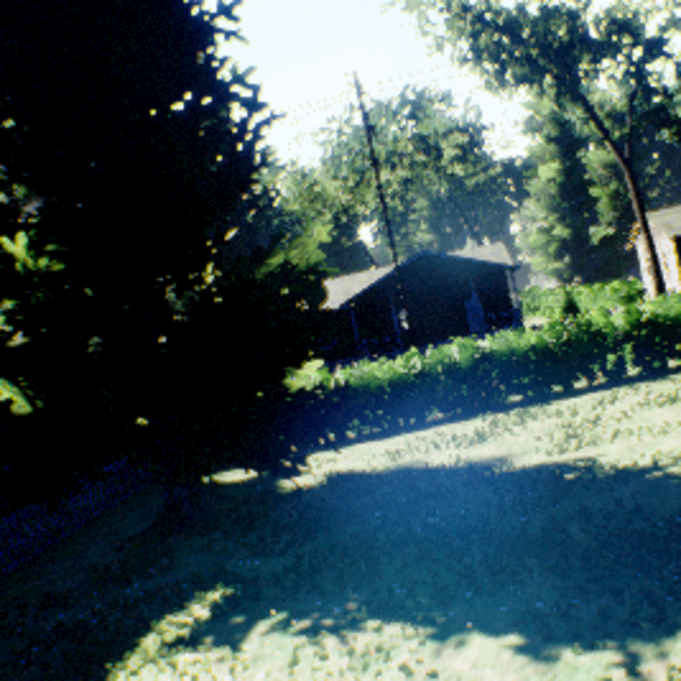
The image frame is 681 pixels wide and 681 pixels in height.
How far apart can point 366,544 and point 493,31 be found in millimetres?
35986

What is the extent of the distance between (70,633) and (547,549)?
6945 millimetres

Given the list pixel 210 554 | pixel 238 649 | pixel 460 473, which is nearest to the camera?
pixel 238 649

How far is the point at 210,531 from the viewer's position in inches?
664

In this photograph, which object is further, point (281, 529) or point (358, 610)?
point (281, 529)

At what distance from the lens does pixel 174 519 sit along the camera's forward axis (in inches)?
701

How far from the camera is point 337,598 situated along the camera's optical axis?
1088 centimetres

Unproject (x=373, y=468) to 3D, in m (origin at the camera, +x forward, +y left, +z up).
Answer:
(19.28, -0.90, -3.02)

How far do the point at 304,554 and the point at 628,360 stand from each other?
15.0 meters

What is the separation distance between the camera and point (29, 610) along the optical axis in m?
14.2

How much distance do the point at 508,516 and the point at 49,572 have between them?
9.34m

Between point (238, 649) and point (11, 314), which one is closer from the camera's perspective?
point (238, 649)

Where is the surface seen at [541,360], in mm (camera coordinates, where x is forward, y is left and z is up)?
(24351, -6266, -651)

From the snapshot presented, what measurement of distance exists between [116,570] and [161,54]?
9794 mm

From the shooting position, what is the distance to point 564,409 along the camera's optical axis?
2118cm

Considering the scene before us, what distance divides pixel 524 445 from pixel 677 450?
425 centimetres

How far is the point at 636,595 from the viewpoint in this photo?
8444 mm

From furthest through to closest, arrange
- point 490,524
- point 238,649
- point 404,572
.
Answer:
point 490,524
point 404,572
point 238,649

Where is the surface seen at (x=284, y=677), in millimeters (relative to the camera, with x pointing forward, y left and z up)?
(8825, 533, -3575)

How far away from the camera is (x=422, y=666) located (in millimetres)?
8160

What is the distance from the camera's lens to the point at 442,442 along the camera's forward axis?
20.4 m

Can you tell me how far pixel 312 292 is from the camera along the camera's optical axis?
1606 cm
